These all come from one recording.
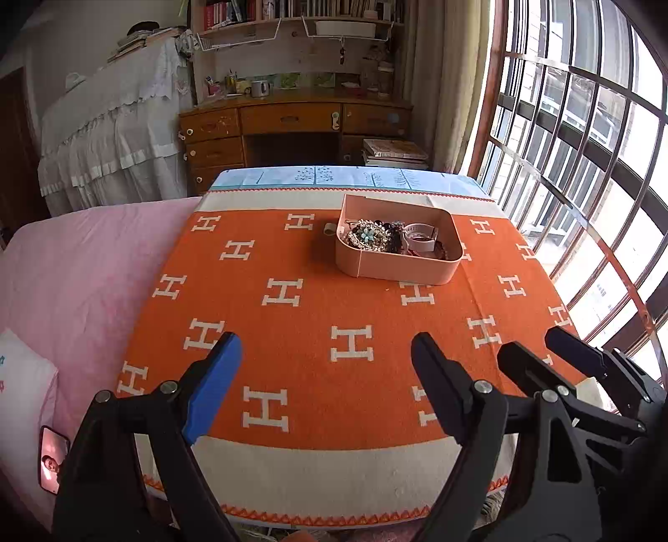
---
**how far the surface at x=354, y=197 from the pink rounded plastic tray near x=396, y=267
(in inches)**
Roughly 5.7 in

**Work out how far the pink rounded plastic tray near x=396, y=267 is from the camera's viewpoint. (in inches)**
Roughly 12.7 in

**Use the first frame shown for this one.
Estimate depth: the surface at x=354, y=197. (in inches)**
Roughly 15.9 in

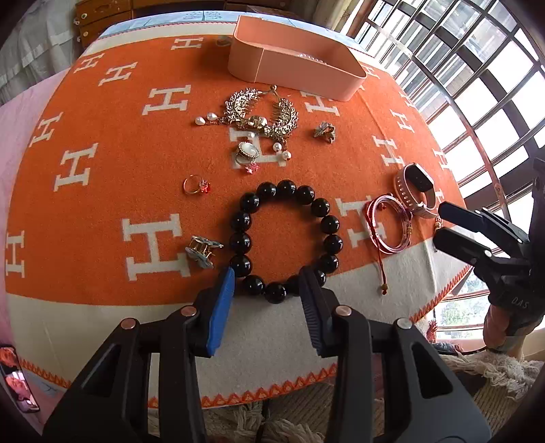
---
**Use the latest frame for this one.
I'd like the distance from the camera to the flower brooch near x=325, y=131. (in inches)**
Roughly 7.7 in

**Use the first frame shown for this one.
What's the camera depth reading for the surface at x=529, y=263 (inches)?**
Roughly 14.4 in

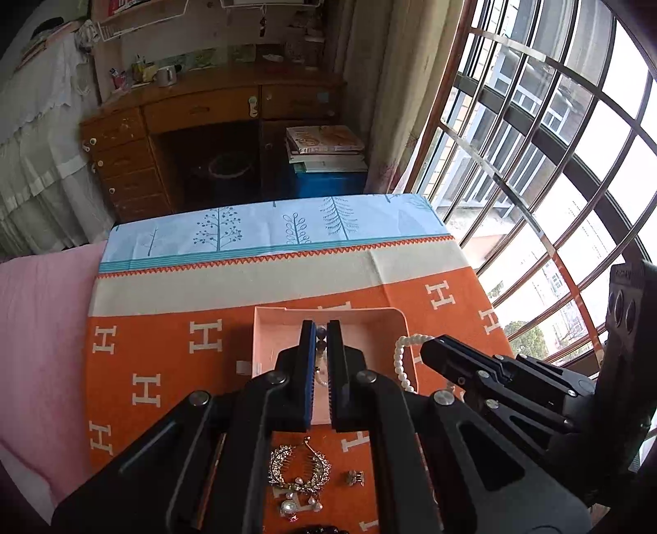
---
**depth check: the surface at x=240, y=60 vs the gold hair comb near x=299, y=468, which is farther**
The surface at x=240, y=60

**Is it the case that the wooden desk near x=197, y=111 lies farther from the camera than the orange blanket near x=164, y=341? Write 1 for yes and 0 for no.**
1

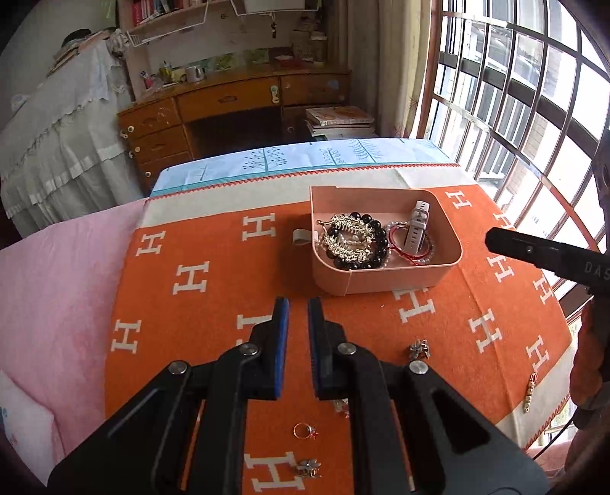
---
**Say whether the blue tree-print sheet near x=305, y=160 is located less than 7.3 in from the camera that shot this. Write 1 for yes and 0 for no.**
0

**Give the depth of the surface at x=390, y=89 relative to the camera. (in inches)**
Roughly 25.7 in

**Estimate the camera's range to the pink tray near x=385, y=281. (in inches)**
Roughly 9.1 in

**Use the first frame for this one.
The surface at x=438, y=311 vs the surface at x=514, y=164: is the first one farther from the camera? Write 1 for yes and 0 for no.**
0

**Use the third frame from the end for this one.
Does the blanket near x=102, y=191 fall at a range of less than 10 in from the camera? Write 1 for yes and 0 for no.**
1

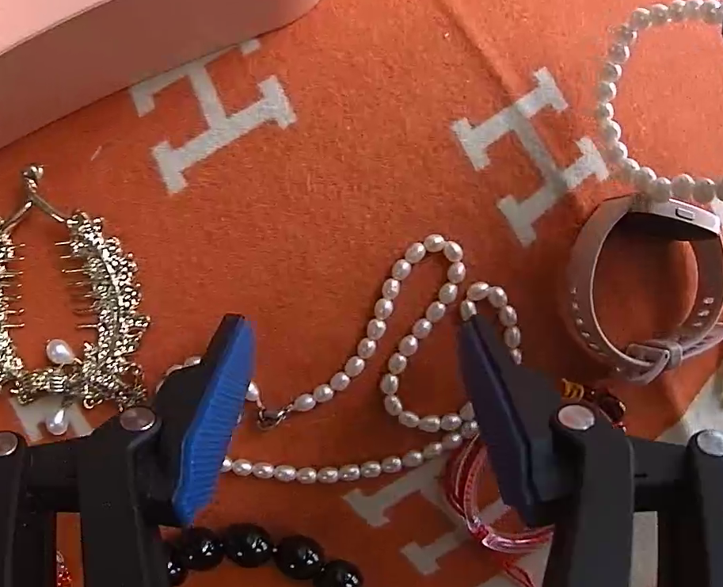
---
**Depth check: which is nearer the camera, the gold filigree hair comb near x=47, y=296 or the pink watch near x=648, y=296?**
The gold filigree hair comb

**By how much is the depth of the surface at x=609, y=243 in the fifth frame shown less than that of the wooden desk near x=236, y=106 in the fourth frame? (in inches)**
31.6 in

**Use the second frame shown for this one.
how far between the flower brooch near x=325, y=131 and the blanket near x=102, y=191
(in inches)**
Roughly 8.4 in

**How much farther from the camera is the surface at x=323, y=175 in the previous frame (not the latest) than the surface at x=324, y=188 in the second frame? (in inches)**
8.5 in

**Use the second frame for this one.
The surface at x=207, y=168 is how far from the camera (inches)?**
Roughly 6.3 in

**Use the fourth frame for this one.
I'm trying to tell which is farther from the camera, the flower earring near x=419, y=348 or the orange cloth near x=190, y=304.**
The orange cloth

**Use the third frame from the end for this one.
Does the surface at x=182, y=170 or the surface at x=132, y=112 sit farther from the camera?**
The surface at x=182, y=170

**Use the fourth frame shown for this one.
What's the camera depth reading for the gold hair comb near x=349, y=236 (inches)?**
Roughly 11.6 in

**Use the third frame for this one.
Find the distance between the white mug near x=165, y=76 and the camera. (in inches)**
Roughly 27.7 in

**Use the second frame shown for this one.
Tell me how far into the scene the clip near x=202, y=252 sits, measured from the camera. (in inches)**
Roughly 5.1 in

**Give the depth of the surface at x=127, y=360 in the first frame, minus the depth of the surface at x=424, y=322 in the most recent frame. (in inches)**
3.6 in

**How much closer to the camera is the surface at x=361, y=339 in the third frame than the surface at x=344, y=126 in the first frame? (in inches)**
31.7 in

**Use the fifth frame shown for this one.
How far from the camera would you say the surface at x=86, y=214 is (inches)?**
Roughly 5.3 in

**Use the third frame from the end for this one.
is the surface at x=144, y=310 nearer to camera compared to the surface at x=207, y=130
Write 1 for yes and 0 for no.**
1

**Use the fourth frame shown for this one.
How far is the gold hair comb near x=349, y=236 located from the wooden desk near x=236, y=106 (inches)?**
Roughly 38.6 in

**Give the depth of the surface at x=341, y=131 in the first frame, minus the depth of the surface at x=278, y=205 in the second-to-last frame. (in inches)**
31.3 in

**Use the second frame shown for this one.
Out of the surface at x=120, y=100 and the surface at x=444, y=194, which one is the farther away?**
The surface at x=444, y=194

